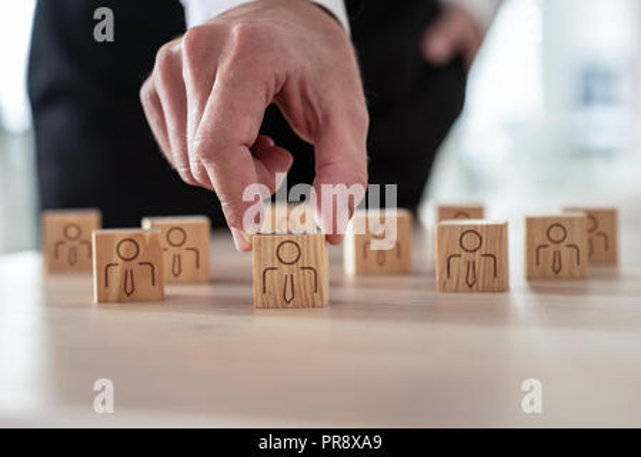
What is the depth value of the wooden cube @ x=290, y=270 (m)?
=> ~0.525 m.
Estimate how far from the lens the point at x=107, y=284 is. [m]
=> ~0.555 m.
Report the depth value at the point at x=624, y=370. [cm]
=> ~40.9 cm.
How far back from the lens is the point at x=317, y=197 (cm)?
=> ~52.8 cm.
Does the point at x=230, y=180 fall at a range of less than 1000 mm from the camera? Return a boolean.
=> True
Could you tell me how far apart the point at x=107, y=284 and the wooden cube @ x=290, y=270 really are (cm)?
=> ~8.5 cm.
